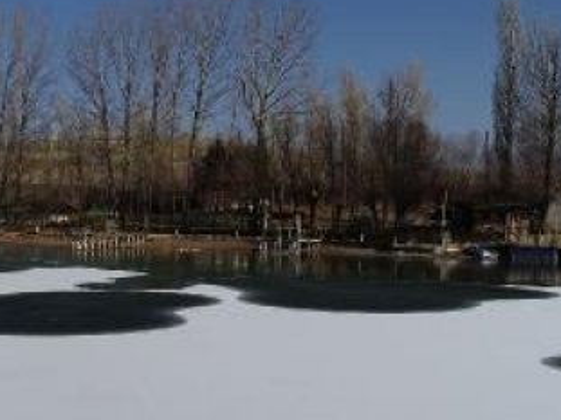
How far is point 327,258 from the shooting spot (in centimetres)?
3207

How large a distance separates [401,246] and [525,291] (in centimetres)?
1575

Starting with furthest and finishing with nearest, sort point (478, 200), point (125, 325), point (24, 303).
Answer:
1. point (478, 200)
2. point (24, 303)
3. point (125, 325)

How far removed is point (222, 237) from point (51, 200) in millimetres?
18032

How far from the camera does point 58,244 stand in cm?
3691

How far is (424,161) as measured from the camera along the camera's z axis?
153ft

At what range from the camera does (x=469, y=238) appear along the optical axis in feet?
133

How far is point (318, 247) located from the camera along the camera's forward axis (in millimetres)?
37256

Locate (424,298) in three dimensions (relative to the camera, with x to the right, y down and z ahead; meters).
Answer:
(2.75, 1.70, 18.37)

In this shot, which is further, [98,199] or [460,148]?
[460,148]

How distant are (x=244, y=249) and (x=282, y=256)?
152 inches

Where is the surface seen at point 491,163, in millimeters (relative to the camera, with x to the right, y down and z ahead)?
(10444, -2301, 48427)

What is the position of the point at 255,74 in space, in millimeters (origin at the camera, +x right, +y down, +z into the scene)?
(-1242, -6440, 45675)

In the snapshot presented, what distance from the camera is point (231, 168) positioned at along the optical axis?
163 feet

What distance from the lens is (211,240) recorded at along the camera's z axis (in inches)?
1511

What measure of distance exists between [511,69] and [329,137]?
10.5 m

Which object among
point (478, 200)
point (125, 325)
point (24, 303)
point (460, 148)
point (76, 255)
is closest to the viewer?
point (125, 325)

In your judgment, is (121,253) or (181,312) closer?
(181,312)

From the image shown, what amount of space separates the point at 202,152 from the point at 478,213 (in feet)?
93.2

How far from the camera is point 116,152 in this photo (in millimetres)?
53212

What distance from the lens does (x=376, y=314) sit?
50.5 ft

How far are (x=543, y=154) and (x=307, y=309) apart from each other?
27906 mm

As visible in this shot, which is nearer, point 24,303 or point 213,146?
point 24,303
